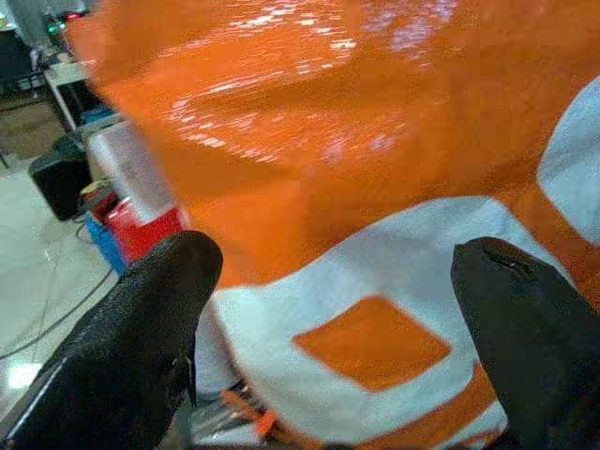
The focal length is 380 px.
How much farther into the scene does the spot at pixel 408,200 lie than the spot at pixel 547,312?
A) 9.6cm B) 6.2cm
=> A) 9.6cm
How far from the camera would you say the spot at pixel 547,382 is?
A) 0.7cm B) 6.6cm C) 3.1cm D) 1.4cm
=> B) 6.6cm
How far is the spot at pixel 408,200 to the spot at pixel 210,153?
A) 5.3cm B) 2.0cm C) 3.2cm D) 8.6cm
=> D) 8.6cm
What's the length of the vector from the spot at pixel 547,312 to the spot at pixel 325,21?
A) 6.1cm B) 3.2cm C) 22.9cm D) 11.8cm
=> D) 11.8cm
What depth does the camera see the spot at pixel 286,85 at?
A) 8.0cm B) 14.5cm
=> B) 14.5cm
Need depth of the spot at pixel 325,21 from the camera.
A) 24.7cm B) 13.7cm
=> B) 13.7cm
